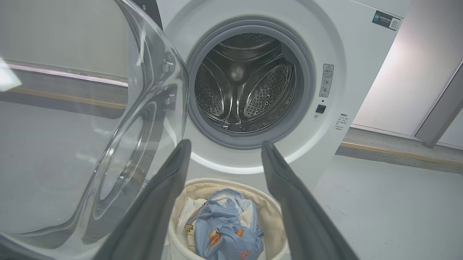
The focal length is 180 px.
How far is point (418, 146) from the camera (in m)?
1.560
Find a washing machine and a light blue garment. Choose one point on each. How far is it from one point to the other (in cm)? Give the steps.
Washing machine: pixel (230, 75), depth ≈ 79.6 cm
Light blue garment: pixel (219, 243), depth ≈ 37.4 cm
Difference in the image plane ≈ 47.6 cm
Depth difference = 79.6 - 37.4 = 42.2 cm
Distance = √(difference in the image plane² + depth difference²) = √(47.6² + 42.2²) = 63.6 cm
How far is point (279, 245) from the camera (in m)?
0.432
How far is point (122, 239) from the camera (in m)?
0.055
